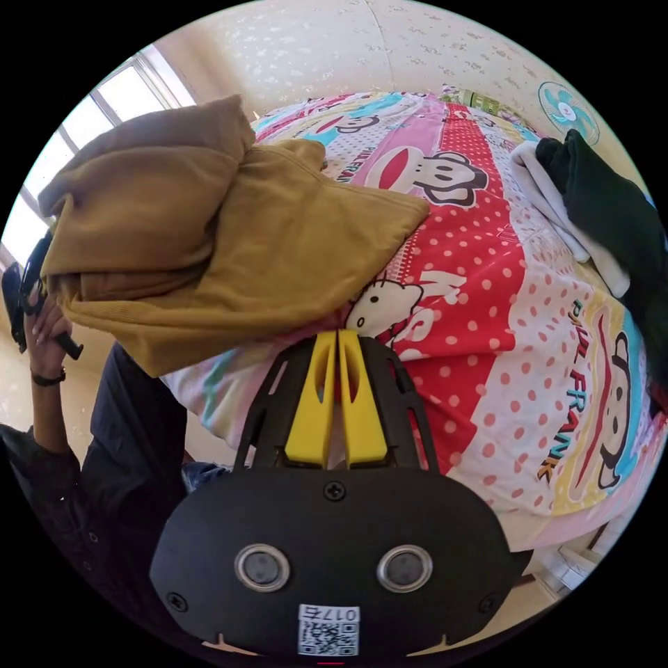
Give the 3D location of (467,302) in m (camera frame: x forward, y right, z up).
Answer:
(0.124, 0.099, 0.028)

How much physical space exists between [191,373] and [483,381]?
0.910ft

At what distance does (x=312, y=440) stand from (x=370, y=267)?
0.15 meters

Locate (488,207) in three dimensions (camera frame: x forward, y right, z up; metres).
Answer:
(0.169, 0.201, 0.173)

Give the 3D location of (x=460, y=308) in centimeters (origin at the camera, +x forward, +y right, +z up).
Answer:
(12.5, 9.3, 2.3)

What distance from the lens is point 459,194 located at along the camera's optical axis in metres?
0.18

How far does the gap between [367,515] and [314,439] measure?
0.03 meters

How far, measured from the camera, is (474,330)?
12.1 cm

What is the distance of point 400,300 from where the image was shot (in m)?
0.16

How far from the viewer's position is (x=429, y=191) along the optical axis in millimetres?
201

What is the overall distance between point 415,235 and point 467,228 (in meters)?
0.07

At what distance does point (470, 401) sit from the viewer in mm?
118

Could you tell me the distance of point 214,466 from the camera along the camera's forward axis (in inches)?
11.77

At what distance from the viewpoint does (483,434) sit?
10.6 centimetres

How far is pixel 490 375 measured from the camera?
11.8 cm

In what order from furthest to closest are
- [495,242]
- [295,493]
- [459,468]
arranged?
1. [495,242]
2. [459,468]
3. [295,493]

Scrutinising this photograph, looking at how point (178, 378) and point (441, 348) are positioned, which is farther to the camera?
point (178, 378)

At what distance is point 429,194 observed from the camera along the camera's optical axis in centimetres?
19.7

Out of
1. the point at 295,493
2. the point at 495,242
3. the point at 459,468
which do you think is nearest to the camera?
the point at 295,493

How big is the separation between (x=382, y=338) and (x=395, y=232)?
0.11 m

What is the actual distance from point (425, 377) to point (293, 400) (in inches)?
4.03

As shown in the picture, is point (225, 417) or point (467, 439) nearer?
point (467, 439)

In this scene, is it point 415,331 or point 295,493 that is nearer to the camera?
point 295,493
